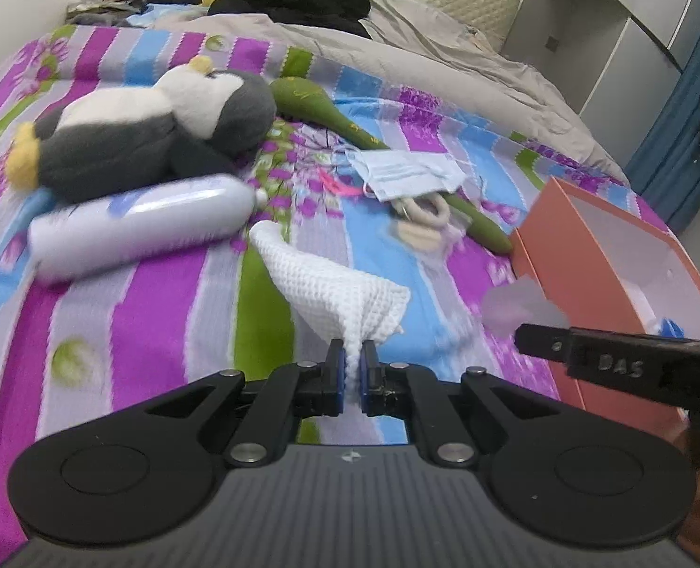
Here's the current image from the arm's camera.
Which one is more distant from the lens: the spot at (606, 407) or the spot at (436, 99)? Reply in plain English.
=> The farther one is the spot at (436, 99).
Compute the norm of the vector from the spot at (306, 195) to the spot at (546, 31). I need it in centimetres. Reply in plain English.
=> Roughly 223.6cm in a straight line.
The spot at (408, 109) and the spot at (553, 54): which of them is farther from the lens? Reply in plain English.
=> The spot at (553, 54) is deeper.
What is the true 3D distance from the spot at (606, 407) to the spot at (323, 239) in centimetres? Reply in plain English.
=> It comes to 31.4cm.
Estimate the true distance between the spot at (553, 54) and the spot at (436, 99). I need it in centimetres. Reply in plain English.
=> Somewhere around 190.6cm.
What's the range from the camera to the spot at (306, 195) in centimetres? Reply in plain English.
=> 38.5cm.
